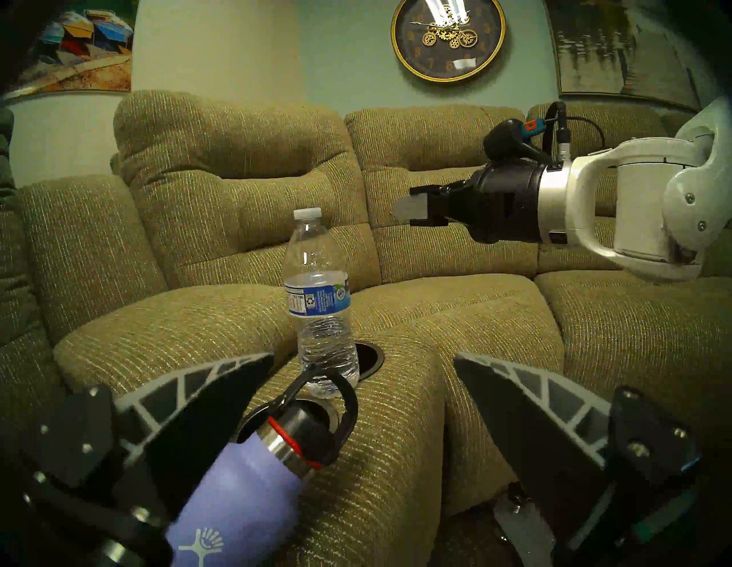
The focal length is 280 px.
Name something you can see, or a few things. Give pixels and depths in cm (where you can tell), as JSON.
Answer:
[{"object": "flask", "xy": [245, 486], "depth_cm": 13.5}, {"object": "water bottle", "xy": [318, 301]}]

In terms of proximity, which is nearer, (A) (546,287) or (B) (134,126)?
(B) (134,126)

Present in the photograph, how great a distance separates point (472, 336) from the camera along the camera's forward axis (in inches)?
20.81

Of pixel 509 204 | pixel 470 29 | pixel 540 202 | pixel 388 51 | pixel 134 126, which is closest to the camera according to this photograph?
pixel 540 202

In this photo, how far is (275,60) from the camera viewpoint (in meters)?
1.37

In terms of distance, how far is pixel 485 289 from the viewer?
765 mm

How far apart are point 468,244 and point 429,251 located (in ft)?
0.46

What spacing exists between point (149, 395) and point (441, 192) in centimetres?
25.8

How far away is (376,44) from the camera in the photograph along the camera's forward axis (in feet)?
4.62

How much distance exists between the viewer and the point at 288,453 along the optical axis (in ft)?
0.51

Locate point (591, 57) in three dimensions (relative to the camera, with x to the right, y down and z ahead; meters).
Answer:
(1.084, -1.071, 0.976)

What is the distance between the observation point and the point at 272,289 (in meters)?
0.45

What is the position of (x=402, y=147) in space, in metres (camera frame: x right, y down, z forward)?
(0.139, -0.487, 0.982)

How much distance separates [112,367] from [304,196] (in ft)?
2.18

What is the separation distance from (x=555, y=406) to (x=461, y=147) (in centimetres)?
111.1

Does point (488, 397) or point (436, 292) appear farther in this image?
point (436, 292)

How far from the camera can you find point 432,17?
3.967ft

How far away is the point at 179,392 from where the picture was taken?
0.230ft
